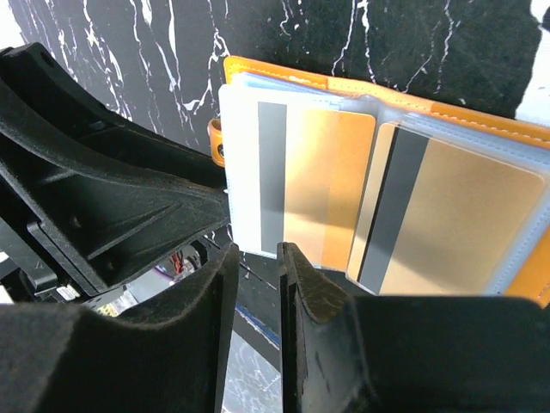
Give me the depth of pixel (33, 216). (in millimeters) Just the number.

140

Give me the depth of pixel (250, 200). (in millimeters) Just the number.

171

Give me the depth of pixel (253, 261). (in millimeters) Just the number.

269

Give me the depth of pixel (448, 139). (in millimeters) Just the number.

111

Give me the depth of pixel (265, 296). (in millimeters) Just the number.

289

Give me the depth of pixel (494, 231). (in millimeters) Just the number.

112

